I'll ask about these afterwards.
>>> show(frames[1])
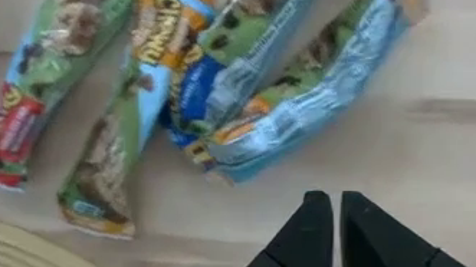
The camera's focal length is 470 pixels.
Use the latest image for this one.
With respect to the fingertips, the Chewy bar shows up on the left side of the frame.
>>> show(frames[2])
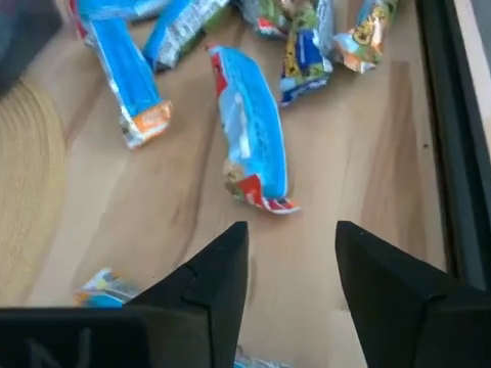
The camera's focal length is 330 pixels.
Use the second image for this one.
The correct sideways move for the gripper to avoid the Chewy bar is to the right.
